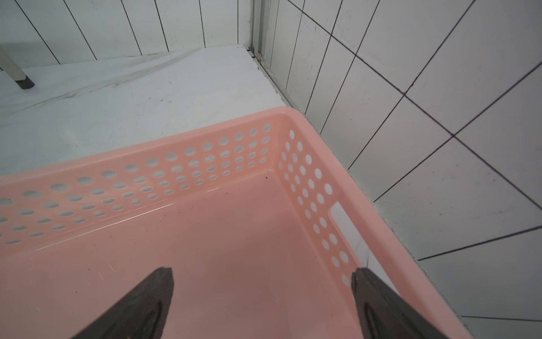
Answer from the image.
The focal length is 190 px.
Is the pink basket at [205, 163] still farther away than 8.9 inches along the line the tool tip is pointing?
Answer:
No.
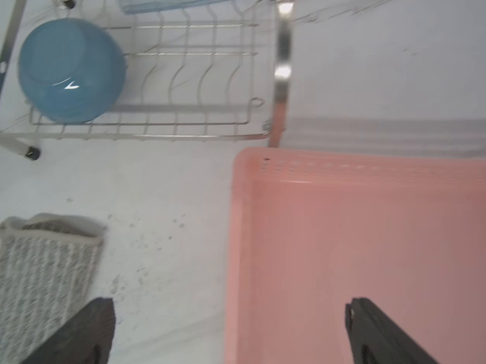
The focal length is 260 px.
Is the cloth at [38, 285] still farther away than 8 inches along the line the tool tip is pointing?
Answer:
No.
